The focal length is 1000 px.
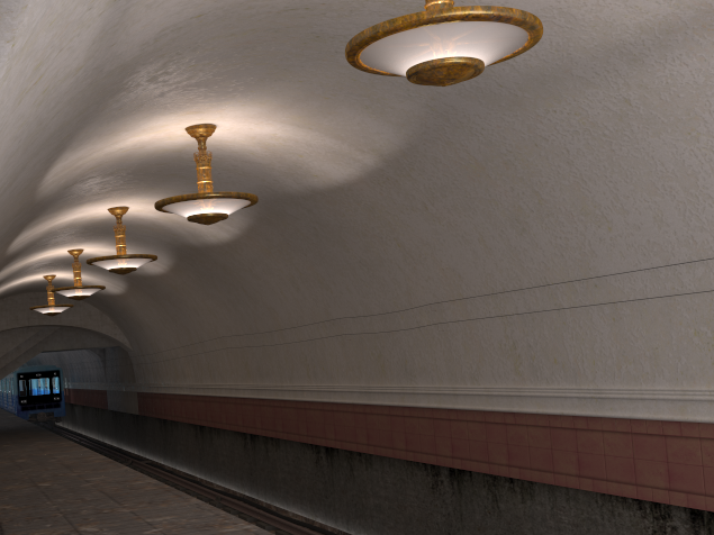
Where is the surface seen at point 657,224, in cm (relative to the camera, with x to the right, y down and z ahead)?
(223, -32, 761)

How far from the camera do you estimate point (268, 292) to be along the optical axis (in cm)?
1575

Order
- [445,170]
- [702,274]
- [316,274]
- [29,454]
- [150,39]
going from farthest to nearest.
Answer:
1. [29,454]
2. [316,274]
3. [445,170]
4. [702,274]
5. [150,39]

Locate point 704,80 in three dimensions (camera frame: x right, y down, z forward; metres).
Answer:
(2.14, -1.15, 6.36)

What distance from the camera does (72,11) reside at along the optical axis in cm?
384

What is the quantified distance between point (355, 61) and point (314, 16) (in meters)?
1.74

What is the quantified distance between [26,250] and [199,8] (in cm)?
1098

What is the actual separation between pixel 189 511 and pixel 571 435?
4.65 metres

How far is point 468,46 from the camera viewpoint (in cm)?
497

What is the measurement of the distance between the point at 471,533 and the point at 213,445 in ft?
37.2

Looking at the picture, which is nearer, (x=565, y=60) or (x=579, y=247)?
(x=565, y=60)

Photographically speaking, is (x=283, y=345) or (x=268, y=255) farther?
(x=283, y=345)

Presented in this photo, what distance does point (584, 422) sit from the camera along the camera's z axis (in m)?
9.04

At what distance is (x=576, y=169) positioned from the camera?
7.94 metres

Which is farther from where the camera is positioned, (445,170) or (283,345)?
(283,345)

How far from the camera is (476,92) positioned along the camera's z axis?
7826mm

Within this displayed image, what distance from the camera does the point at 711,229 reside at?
7177 mm

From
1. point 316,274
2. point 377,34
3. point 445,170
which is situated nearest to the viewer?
point 377,34

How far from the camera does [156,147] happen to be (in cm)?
1037

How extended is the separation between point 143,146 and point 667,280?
208 inches

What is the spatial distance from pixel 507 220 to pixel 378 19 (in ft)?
9.22

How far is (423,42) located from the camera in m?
4.91

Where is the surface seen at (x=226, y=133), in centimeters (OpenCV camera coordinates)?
(-131, -135, 1004)
